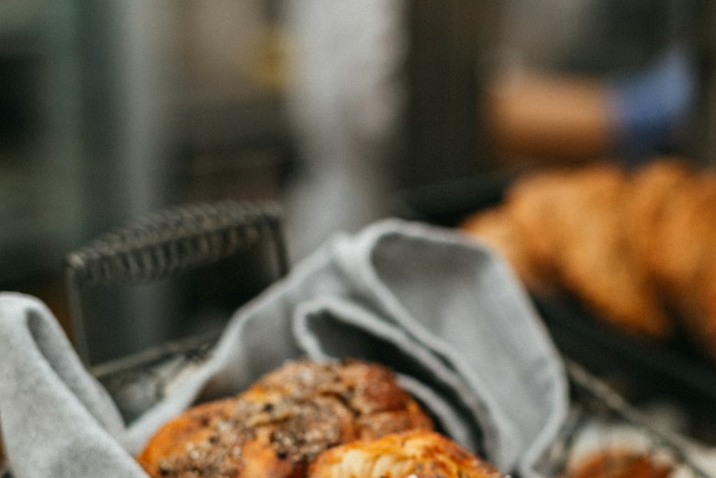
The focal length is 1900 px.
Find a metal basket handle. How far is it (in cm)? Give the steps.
Location: (170, 250)
Endpoints: (68, 286), (280, 211)
Span in pixels = sqrt((280 - 68)^2 + (286 - 211)^2) = 225 px
Actual span: about 11.0 cm
Distance from the camera = focal length * actual span / span in pixels = 1900 * 11.0 / 225 = 92.9 cm
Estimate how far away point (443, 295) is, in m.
0.98
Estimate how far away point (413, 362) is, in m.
0.93
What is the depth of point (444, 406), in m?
0.92
